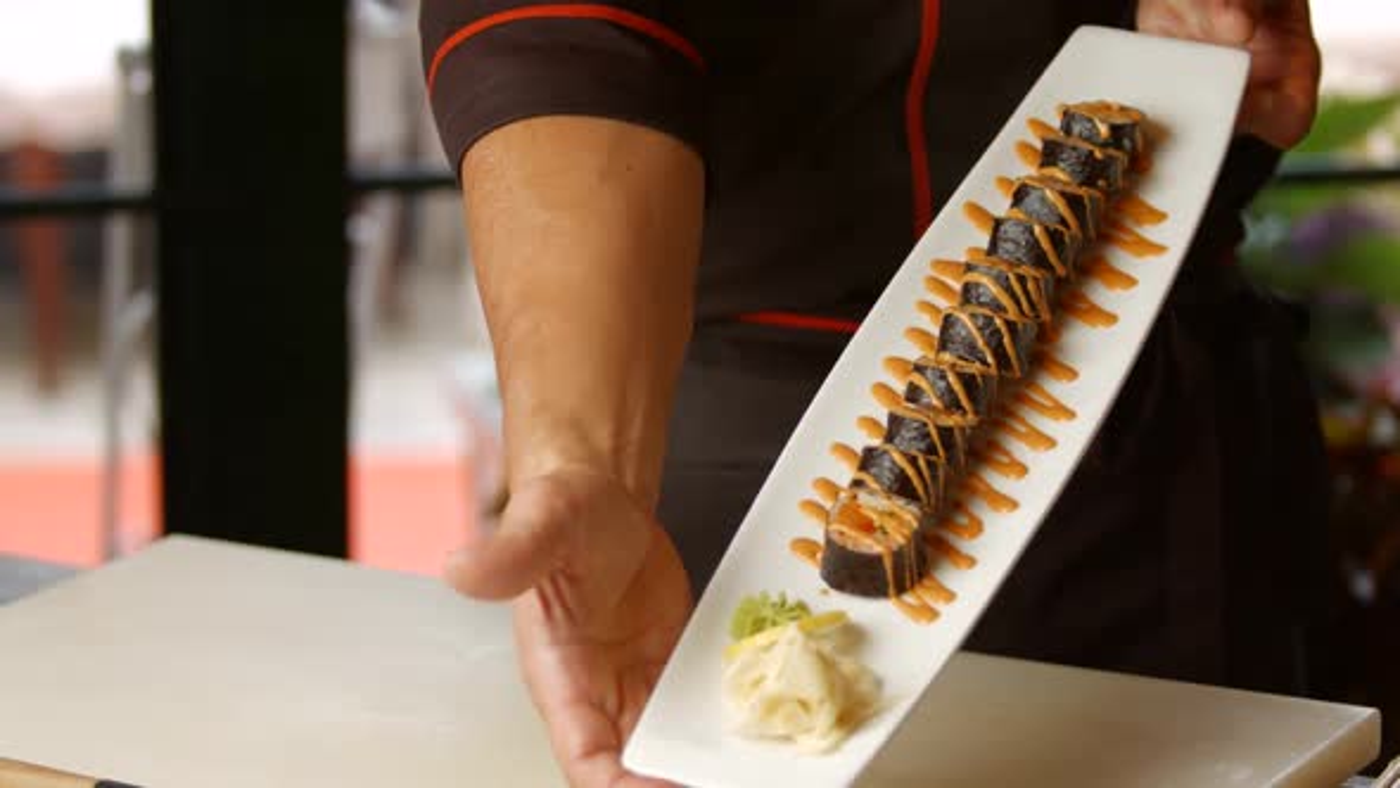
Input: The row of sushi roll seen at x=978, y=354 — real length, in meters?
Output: About 0.215m.
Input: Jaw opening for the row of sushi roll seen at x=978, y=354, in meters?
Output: About 0.037m.
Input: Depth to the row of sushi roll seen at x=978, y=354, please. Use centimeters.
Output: About 117.8cm.
